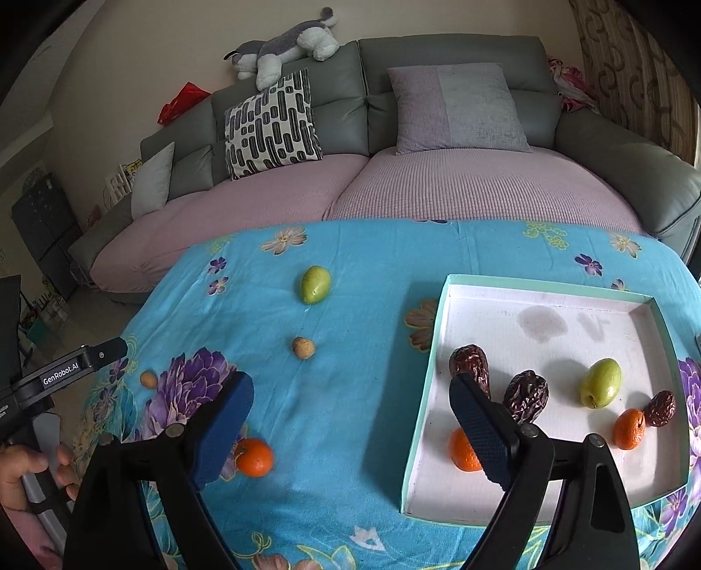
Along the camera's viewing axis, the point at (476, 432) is 0.08 m out.
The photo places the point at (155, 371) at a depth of 0.29 m.
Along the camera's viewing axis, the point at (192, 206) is 0.81 m out.
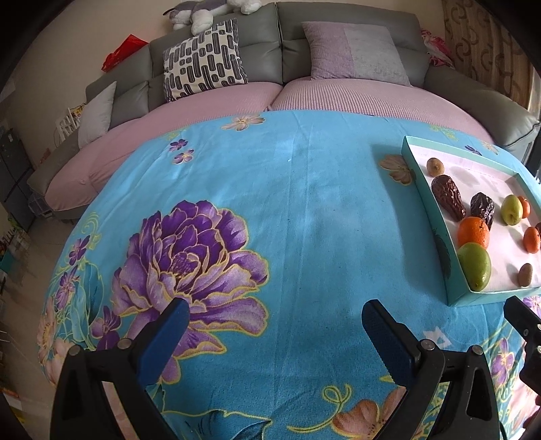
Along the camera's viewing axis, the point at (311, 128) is 0.31 m out.
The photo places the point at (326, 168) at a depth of 0.24 m.
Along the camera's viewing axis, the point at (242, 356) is 0.12 m out.
